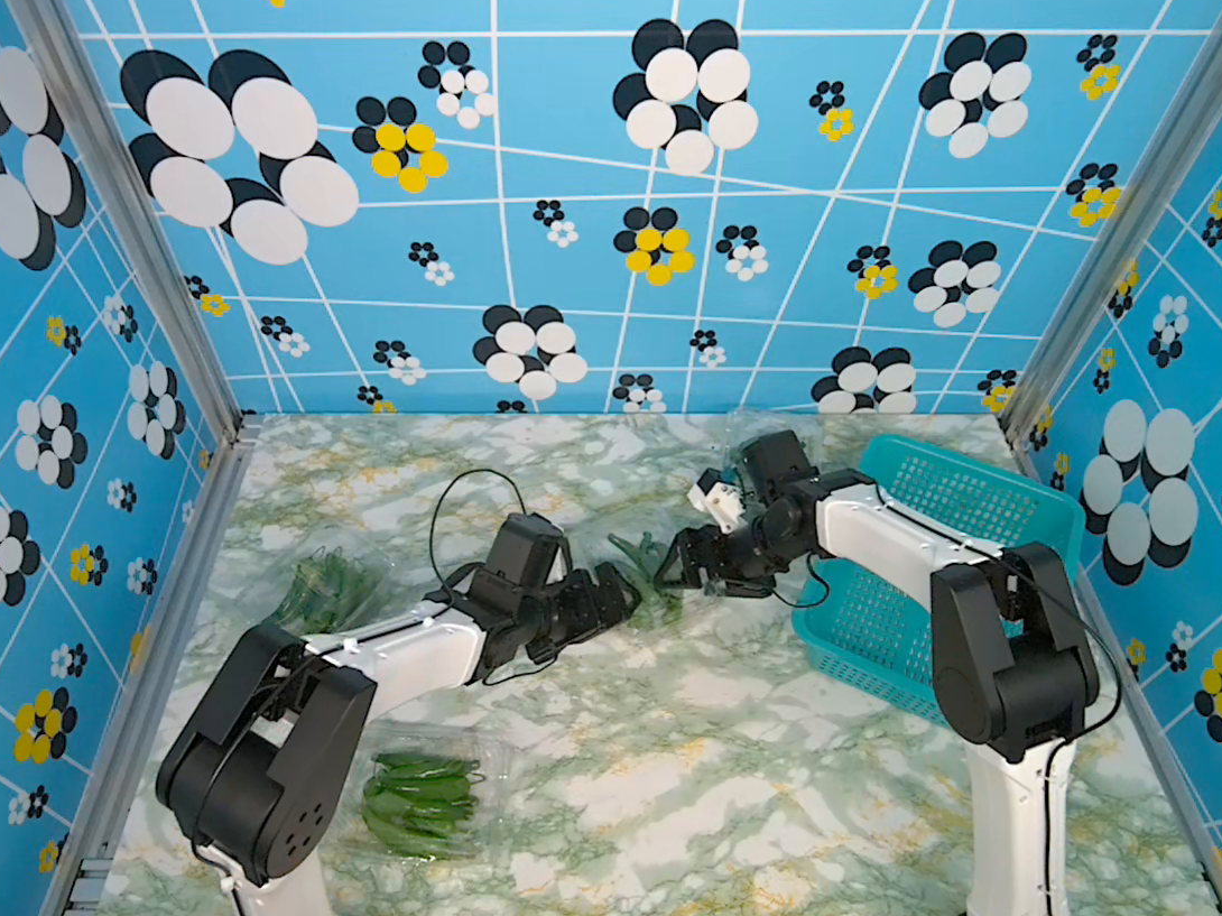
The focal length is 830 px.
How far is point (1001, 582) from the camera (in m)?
0.607
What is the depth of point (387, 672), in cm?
55.7
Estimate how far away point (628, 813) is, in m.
0.869
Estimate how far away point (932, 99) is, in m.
0.904
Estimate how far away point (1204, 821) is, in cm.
90.0
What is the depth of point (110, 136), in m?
0.909
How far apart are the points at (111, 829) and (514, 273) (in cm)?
79.4
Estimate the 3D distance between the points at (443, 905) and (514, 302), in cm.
73.4
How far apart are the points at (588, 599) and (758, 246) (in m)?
0.524
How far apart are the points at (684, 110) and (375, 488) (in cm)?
62.4
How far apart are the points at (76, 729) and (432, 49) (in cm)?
83.1
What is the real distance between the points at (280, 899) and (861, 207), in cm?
94.2
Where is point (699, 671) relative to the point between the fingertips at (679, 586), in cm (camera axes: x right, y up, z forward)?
2.0, -9.7, -2.0
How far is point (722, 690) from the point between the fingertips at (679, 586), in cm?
12.9
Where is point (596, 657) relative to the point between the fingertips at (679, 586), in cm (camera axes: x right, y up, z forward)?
-10.0, -8.4, -0.5
